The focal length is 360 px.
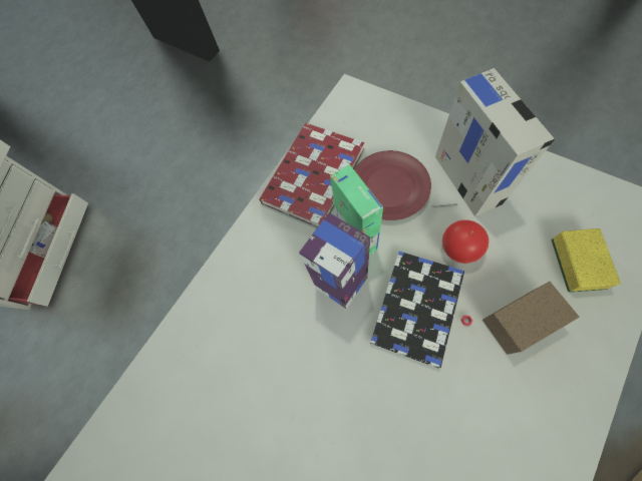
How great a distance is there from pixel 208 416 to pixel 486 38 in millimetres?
2031

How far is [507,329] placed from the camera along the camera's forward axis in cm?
55.8

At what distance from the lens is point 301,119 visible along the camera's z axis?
67.40 inches

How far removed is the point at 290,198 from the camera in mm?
730

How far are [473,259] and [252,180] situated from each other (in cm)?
118.6

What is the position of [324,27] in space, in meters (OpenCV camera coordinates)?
(0.019, -1.150, 1.927)

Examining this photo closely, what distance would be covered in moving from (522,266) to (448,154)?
248 mm

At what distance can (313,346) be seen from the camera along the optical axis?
63.8cm

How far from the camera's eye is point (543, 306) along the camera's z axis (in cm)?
56.6

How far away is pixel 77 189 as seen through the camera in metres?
1.69

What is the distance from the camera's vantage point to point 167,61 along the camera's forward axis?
1952 millimetres

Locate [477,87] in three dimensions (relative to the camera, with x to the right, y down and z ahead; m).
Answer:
(0.245, -0.239, 0.558)

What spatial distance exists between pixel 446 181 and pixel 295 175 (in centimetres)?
31.2

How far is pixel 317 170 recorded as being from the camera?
74.8 centimetres

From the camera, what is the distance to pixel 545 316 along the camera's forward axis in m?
0.56

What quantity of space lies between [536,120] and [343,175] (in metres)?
0.29

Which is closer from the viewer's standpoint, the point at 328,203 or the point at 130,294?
the point at 328,203

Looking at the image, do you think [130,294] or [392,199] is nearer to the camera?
[392,199]

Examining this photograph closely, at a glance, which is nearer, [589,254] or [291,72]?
[589,254]

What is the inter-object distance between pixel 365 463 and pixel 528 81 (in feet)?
5.86

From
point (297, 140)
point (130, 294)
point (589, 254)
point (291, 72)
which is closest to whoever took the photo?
point (589, 254)

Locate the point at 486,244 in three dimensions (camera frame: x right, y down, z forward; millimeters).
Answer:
(283, 6, 613)

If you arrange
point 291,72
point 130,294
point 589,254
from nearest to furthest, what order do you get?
1. point 589,254
2. point 130,294
3. point 291,72
